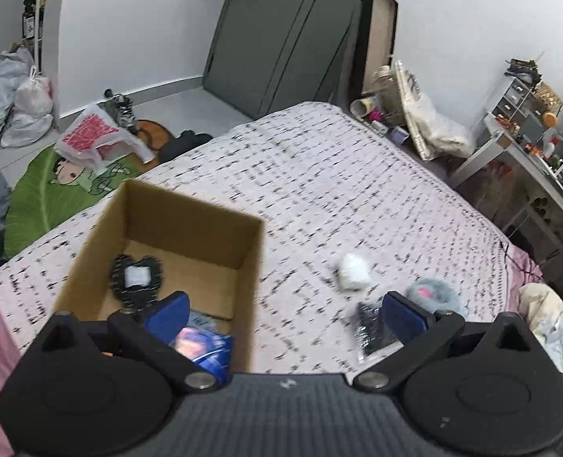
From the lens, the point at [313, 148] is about 58.2 cm away.
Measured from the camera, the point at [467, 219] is 61.4 cm away.
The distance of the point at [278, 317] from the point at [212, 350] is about 10.6 cm.
